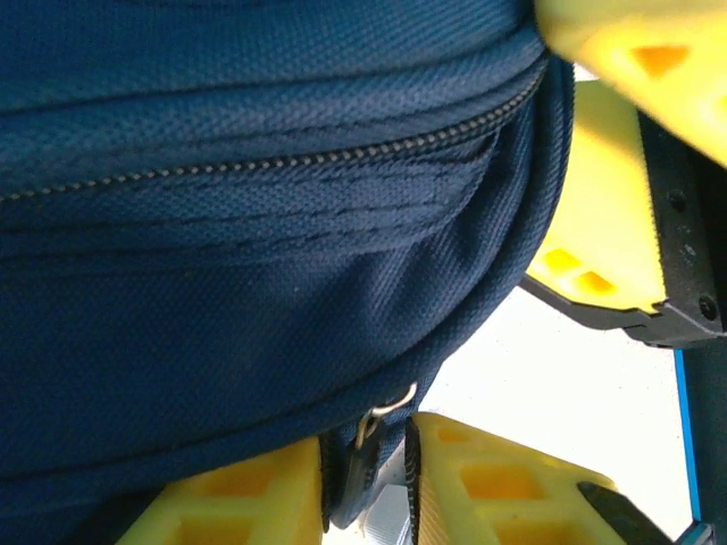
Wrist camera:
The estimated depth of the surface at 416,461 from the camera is seven centimetres.
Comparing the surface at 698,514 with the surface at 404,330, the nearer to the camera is the surface at 404,330.
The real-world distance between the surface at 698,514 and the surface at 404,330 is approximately seventy-six centimetres.
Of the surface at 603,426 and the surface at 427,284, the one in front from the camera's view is the surface at 427,284.
